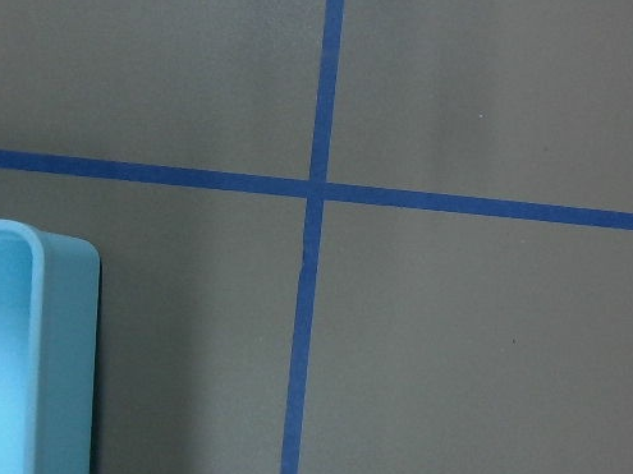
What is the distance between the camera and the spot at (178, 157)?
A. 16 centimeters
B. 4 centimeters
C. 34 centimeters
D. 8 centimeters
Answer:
C. 34 centimeters
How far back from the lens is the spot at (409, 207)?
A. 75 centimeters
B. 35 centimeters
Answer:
B. 35 centimeters
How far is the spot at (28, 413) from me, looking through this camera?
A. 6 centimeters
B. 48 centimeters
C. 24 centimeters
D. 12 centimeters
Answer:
C. 24 centimeters
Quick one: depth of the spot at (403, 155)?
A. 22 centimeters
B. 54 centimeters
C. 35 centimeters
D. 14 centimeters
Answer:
C. 35 centimeters
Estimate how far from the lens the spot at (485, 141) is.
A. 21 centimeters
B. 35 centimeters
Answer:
B. 35 centimeters
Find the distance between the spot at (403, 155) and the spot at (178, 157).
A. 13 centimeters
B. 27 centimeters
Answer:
A. 13 centimeters
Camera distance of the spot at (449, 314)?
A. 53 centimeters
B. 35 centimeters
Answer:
B. 35 centimeters
